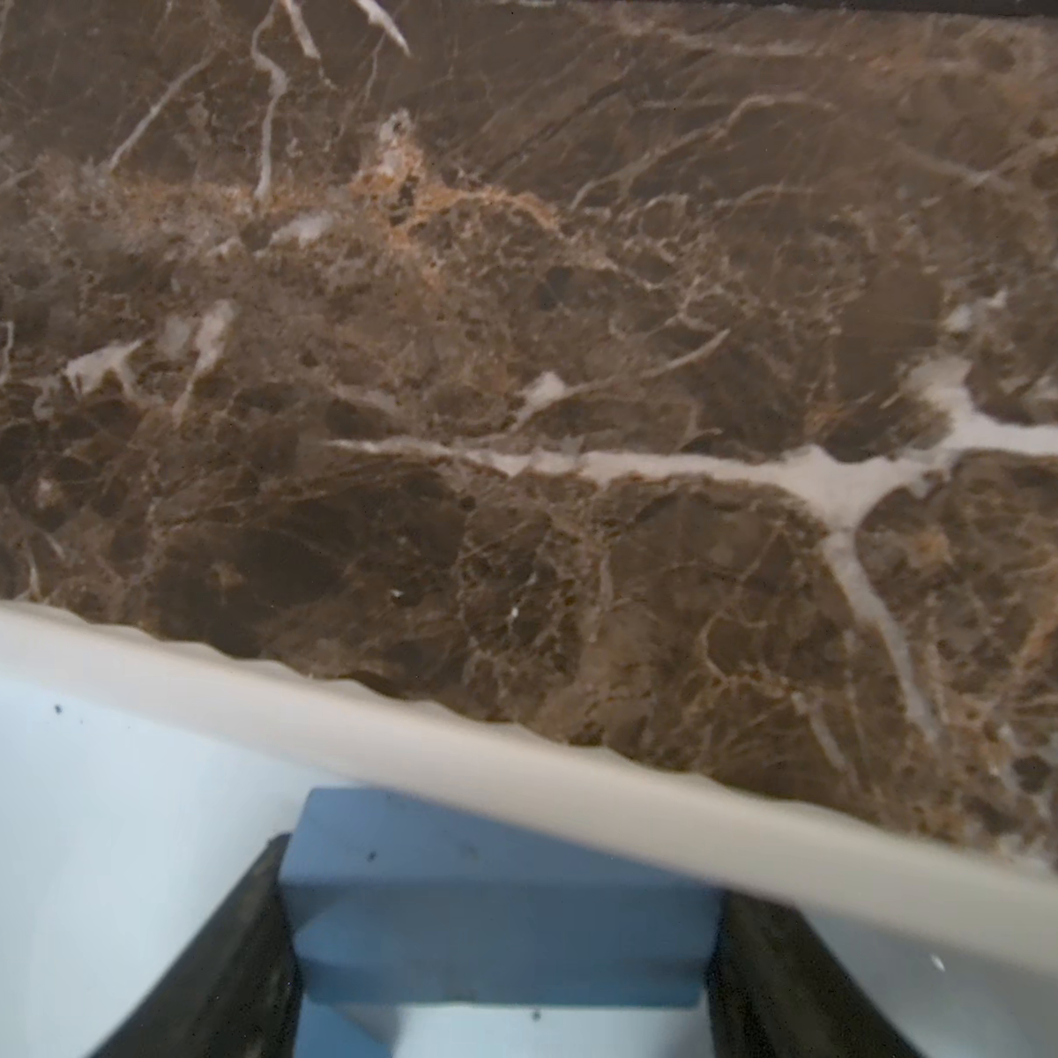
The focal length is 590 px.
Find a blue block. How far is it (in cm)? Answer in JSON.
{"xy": [498, 879], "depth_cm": 7.5}
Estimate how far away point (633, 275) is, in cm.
12.2
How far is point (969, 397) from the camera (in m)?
0.11
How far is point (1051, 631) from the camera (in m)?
0.10
